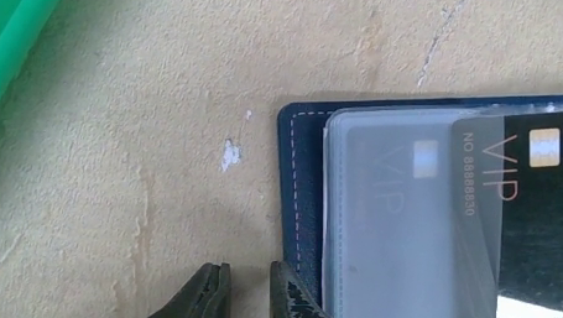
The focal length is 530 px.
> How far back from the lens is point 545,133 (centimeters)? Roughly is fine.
16 centimeters.
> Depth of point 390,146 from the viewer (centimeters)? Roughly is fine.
15 centimeters.
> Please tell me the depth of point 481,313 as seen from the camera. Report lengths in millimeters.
162 millimeters.
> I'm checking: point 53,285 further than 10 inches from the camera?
No.
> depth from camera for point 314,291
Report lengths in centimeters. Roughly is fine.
15 centimeters.
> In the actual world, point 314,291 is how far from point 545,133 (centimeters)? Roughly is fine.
8 centimeters.
